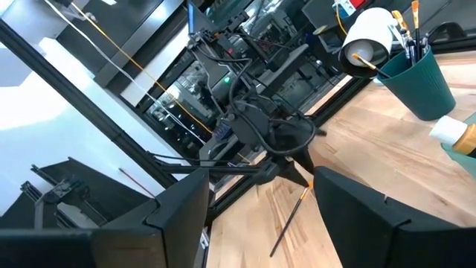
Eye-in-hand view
[request] Along the direction of approach, how far does the paintbrush at (419, 55) lie ahead of the tips, in m? Reply in plain English.
[reply] Close to 0.311 m.
[request] For the gripper to line up with the paintbrush at (419, 55), what vertical move in the gripper's own frame is needed, in m? Reply in plain English.
[reply] You need 0.039 m up.
[request] do i go right to grab the paintbrush at (419, 55)? Write 1 for yes and 0 for no.
[reply] 1
